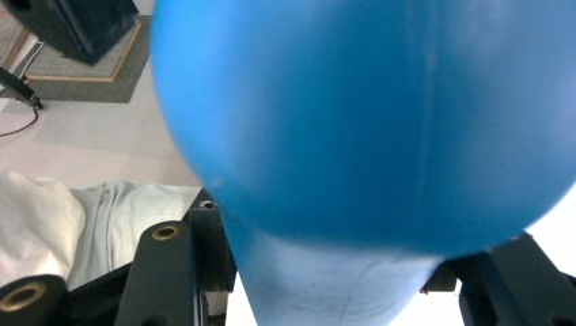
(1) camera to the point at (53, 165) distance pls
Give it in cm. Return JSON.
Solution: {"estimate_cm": 112.7}
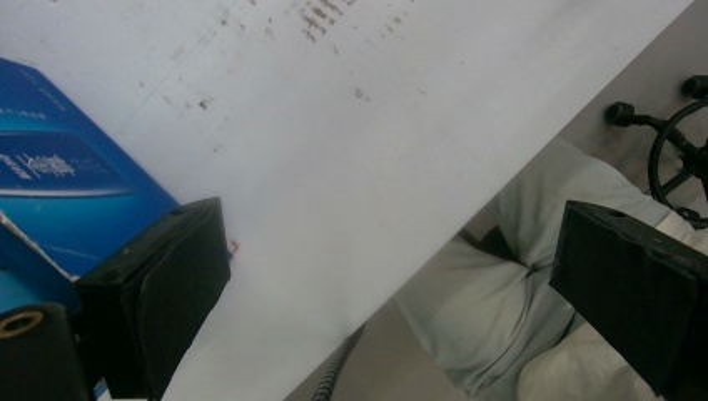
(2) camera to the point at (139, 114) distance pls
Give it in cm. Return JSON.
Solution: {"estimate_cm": 33.2}
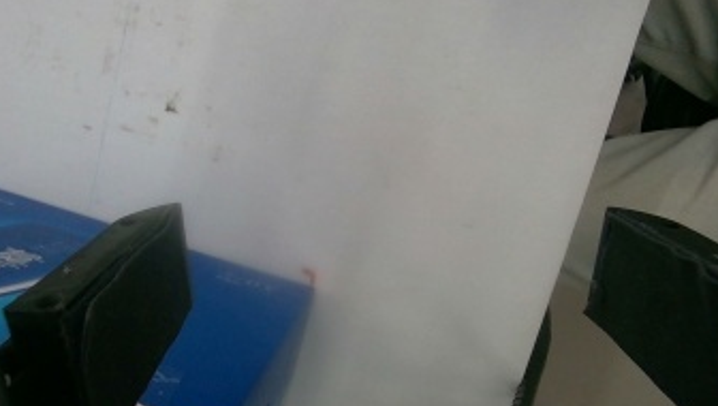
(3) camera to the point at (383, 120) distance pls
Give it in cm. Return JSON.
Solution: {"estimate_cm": 28.1}
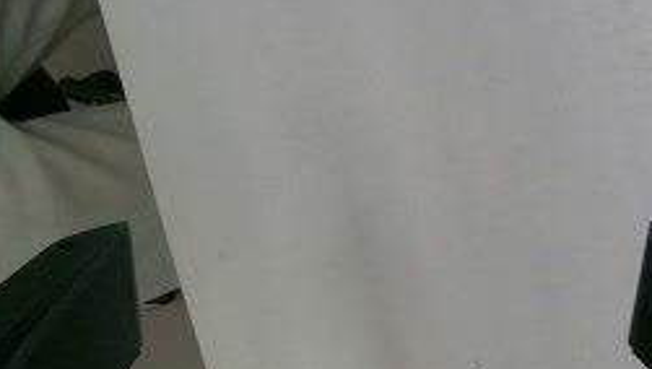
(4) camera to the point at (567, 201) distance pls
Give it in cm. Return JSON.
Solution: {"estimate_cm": 21.8}
